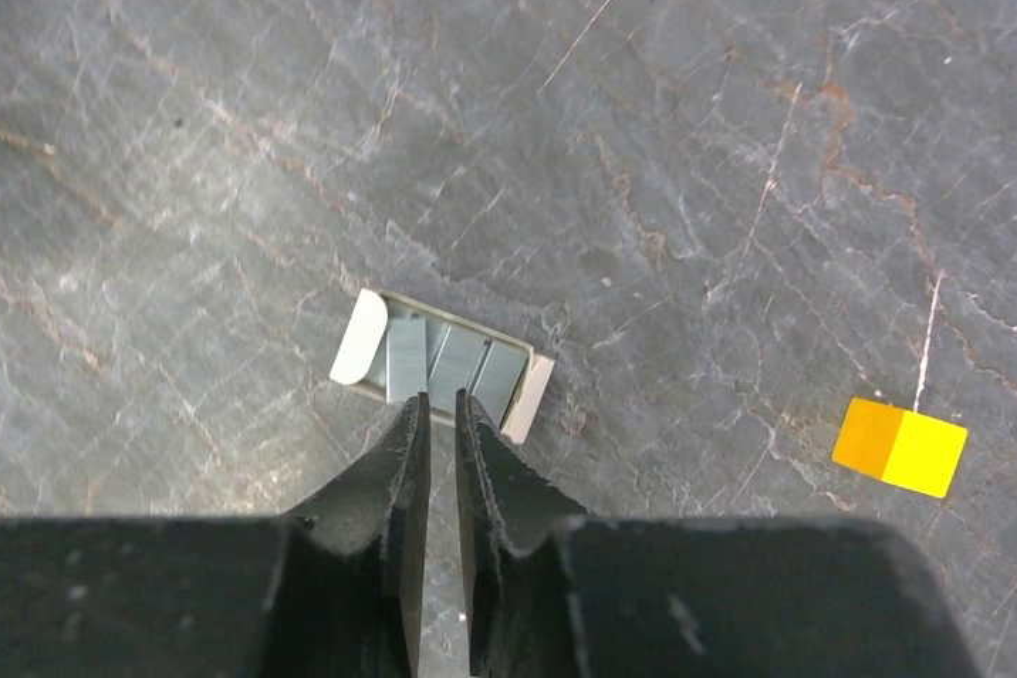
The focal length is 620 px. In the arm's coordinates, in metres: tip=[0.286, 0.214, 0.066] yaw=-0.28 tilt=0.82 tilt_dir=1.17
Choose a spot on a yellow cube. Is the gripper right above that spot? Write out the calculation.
Yellow cube: at (896, 444)
Where the gripper would land: (425, 382)
Error right in the image ≈ 0.156 m
Error up in the image ≈ -0.022 m
Image right, in the arm's axes = (cos(yaw), sin(yaw)) = (cos(-0.28), sin(-0.28)) = (0.961, -0.276)
Image up, in the arm's axes = (-sin(yaw), cos(yaw)) = (0.276, 0.961)
Move = error right × image right + error up × image up = 0.156 × (0.961, -0.276) + (-0.022) × (0.276, 0.961) = (0.144, -0.064) m
New position = tip + move = (0.286, 0.214) + (0.144, -0.064) = (0.430, 0.150) m
Distance to move = √(0.144² + (-0.064)²) = 0.158 m
Lined up (within 0.02 m)? 0.158 ≥ 0.02, so no
